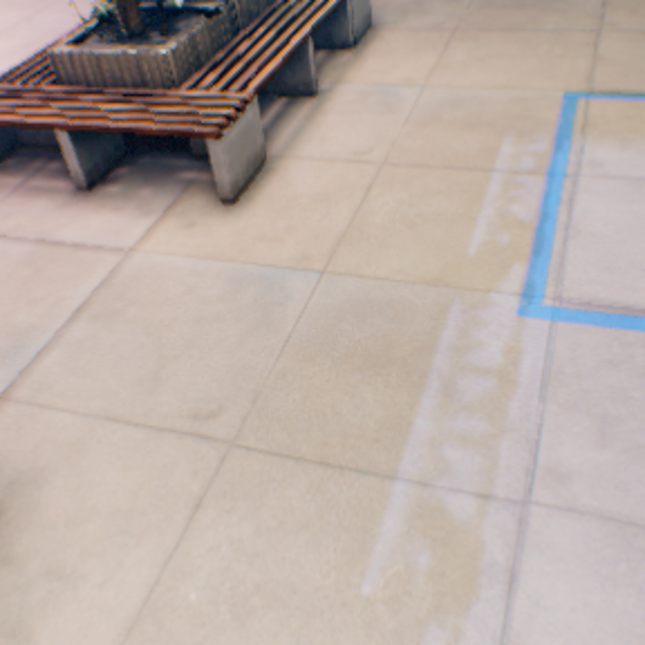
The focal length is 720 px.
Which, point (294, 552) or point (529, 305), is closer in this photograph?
point (294, 552)

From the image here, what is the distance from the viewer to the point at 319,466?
3.55m

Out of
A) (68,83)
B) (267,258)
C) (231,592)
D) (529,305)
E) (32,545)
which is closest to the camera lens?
(231,592)

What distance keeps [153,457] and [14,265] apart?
2.37m

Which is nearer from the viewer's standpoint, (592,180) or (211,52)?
(592,180)

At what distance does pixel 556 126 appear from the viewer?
236 inches

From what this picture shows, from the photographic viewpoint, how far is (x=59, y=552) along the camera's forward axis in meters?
3.34

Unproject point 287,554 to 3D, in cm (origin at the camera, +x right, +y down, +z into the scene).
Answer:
(-16, 104, 320)

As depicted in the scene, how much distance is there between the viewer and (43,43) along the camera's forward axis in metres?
9.19

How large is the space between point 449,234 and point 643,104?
2.52 metres

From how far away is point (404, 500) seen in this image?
3.35 metres

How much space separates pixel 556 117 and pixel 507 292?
245cm

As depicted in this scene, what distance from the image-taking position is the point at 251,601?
3.04 meters

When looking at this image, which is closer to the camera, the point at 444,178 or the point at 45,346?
the point at 45,346

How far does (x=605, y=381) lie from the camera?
3779 mm

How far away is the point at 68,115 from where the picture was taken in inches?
225

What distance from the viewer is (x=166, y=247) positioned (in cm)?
524

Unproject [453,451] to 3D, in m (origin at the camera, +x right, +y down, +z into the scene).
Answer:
(0.65, 0.64, 3.54)

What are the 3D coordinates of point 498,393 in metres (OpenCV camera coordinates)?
(0.93, 0.38, 3.80)

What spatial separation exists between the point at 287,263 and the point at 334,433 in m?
1.58

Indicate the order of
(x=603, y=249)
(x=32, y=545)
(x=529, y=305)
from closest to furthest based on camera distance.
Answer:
(x=32, y=545) < (x=529, y=305) < (x=603, y=249)

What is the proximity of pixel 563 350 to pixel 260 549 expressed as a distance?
1.99m

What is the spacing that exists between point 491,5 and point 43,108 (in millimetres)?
5317
